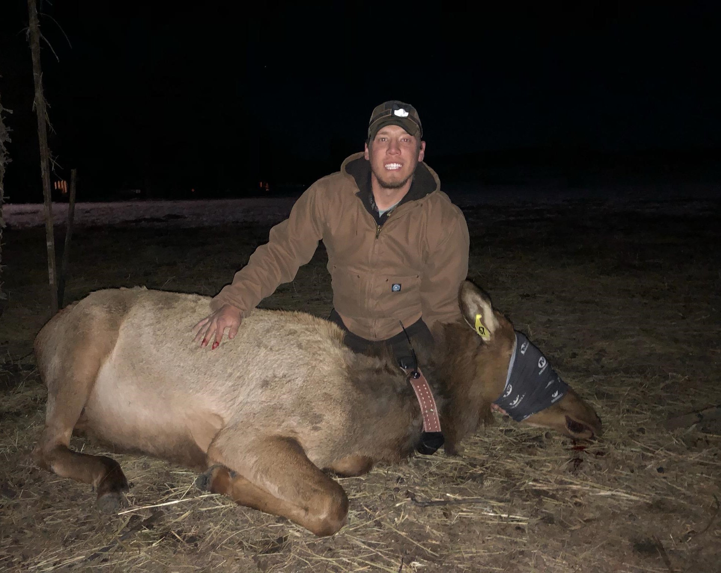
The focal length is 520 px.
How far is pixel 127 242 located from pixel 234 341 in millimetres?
9644

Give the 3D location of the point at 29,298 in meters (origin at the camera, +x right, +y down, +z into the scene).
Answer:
(-4.41, 0.16, 6.88)

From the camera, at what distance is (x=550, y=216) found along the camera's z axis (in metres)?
16.5

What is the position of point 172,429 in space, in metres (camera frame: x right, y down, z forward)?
(-1.14, 0.87, 3.13)

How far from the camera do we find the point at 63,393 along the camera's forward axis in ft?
10.6

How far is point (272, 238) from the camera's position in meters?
3.81

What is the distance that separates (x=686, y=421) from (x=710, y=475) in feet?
1.83

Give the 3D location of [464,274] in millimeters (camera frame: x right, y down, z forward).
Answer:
(742, -87, 3691)

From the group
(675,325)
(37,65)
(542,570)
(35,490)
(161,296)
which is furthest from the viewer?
(675,325)

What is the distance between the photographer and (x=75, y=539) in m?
2.65

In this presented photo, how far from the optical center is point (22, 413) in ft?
12.6

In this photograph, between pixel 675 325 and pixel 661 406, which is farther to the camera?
pixel 675 325

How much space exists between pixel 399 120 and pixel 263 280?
1.48m

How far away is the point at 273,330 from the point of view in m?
3.39

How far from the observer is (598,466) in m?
3.27

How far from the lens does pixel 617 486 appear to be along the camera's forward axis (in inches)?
121

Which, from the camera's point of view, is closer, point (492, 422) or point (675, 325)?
point (492, 422)

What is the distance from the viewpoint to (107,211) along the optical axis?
20.9 meters

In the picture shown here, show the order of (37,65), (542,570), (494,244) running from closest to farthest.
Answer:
(542,570) < (37,65) < (494,244)

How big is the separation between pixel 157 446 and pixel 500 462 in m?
2.17

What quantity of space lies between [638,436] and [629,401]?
1.70 feet

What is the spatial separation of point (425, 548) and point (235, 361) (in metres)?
1.54

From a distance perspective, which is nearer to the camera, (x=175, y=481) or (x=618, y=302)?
(x=175, y=481)
